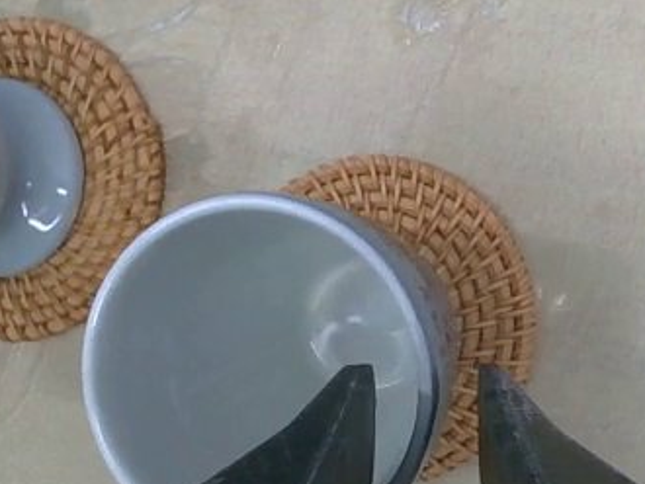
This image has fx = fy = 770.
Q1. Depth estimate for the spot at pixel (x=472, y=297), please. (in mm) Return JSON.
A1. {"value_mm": 220}

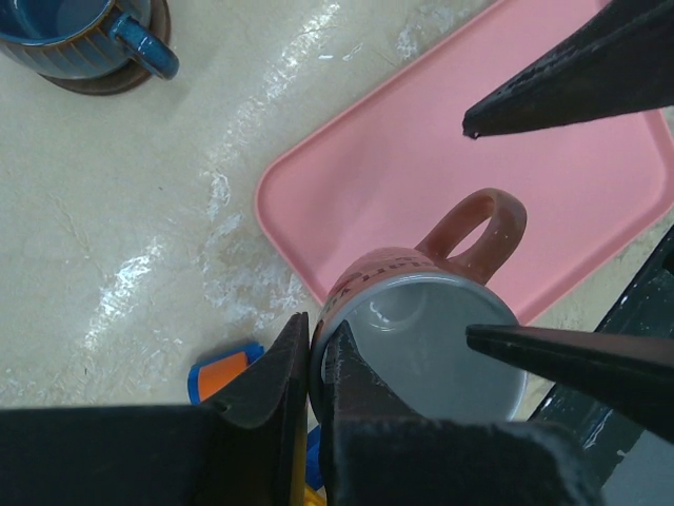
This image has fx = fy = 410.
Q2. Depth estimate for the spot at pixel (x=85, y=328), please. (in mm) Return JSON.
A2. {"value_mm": 274}

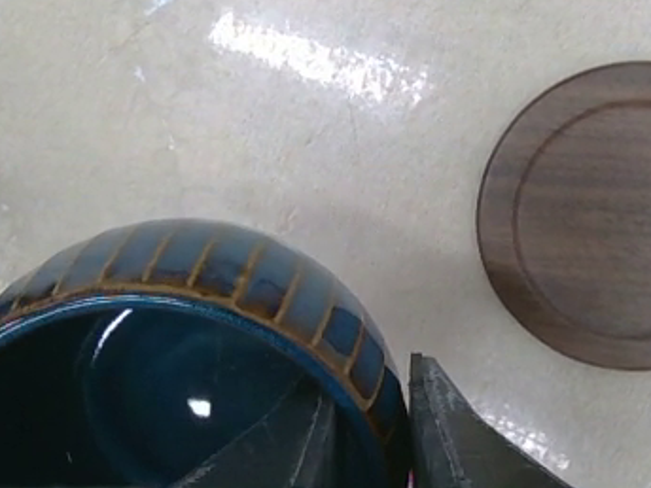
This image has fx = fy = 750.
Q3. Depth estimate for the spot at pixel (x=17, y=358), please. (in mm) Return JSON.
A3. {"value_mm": 144}

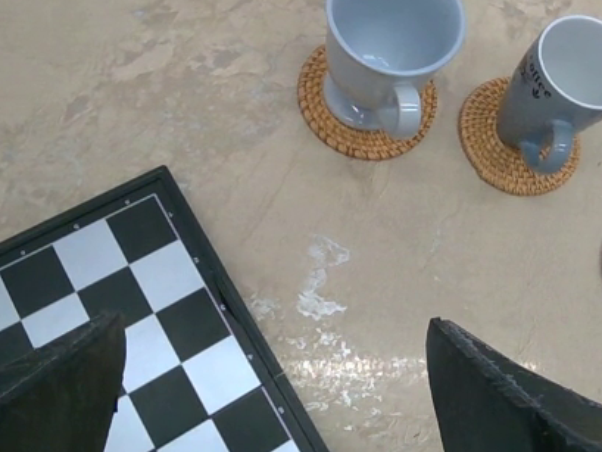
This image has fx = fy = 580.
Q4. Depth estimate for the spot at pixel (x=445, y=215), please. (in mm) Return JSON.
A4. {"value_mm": 421}

